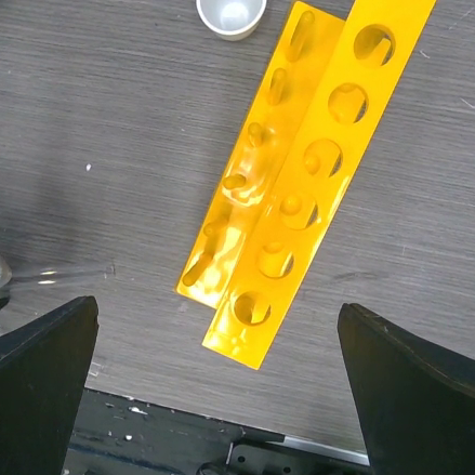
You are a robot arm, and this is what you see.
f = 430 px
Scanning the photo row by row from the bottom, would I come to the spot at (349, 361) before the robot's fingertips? Yes.
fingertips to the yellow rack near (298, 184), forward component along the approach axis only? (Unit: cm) Around 10.2 cm.
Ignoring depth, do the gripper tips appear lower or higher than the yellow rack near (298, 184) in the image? Lower.
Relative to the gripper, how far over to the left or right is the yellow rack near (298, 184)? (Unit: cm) Right by 4.4 cm.
